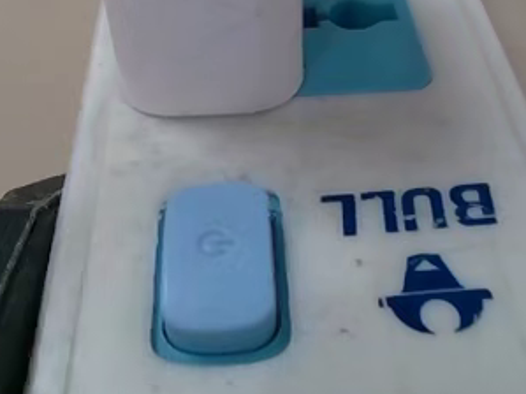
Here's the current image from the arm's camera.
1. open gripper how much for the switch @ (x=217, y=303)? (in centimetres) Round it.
Somewhere near 1 cm.
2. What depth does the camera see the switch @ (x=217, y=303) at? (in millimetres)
The switch @ (x=217, y=303) sits about 64 mm away.
